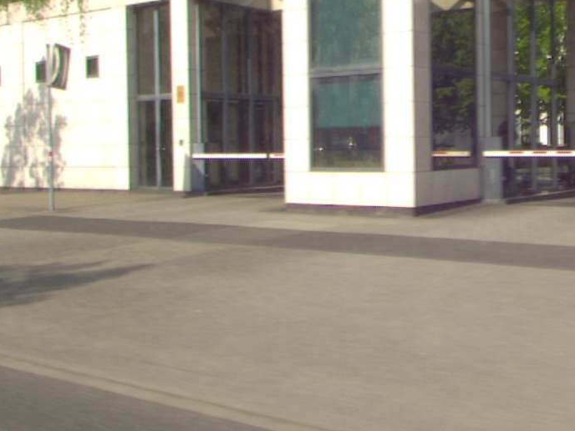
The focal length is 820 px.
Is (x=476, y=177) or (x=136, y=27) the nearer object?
(x=476, y=177)

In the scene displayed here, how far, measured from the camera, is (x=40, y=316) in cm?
820

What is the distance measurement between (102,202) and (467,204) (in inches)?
357

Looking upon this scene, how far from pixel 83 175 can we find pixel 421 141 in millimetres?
13044

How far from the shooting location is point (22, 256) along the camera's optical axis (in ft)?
39.5

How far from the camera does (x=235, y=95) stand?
22359 millimetres

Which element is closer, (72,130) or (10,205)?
(10,205)

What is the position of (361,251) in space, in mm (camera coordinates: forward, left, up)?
(10904, -999, -458)

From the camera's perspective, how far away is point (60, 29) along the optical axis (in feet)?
82.1

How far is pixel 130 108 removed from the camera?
76.2 ft

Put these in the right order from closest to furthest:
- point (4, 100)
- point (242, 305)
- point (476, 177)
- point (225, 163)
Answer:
point (242, 305), point (476, 177), point (225, 163), point (4, 100)

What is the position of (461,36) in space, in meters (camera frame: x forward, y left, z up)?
(37.06, -8.07, 8.02)

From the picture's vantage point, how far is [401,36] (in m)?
14.2

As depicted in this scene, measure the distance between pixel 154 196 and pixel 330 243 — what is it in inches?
419

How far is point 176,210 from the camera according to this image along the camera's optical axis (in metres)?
17.7

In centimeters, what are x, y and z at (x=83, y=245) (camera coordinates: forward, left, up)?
(1280, 292, -40)

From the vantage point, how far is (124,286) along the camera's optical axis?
9361 millimetres

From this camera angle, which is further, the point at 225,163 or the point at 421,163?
the point at 225,163

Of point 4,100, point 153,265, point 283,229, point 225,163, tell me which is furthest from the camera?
point 4,100

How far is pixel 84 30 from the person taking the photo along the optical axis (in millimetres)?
24263

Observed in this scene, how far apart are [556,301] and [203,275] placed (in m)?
4.19

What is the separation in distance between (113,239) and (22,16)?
1516 cm

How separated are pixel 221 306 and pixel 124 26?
1644 cm
